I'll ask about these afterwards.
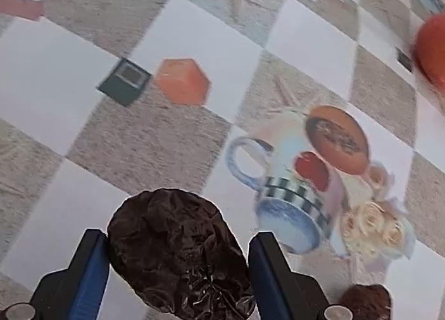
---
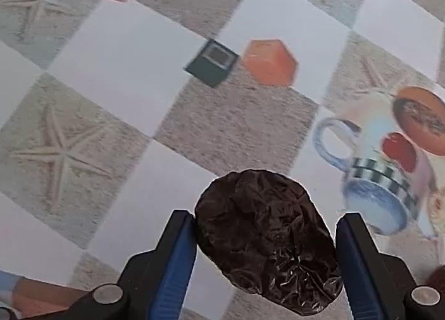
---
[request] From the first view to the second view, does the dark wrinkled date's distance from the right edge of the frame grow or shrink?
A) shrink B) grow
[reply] A)
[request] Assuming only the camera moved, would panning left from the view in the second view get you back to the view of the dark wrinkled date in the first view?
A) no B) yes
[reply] A)
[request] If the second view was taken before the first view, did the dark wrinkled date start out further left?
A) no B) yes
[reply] A)
